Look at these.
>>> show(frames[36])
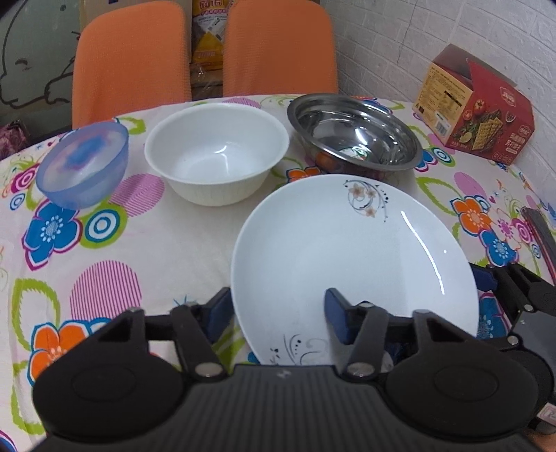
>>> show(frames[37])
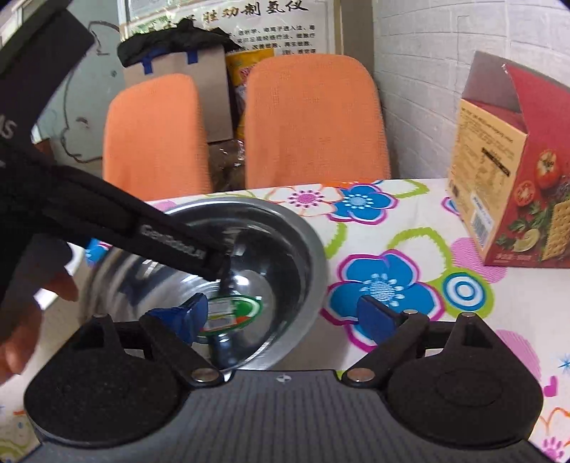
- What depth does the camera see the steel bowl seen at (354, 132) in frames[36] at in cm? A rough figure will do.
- ~27 cm
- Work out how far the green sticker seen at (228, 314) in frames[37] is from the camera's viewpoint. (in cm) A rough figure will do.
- ~16 cm
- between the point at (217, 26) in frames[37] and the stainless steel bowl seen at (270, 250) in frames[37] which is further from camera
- The point at (217, 26) in frames[37]
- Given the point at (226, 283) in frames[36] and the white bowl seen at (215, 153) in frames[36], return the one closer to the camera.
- The point at (226, 283) in frames[36]
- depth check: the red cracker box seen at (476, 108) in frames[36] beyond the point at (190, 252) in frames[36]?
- Yes
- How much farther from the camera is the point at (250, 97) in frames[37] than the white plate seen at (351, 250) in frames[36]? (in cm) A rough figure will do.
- 43 cm
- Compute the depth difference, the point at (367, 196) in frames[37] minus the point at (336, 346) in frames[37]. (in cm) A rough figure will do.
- ~12 cm
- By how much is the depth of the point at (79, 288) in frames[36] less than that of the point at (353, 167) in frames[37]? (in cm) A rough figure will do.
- 53 cm
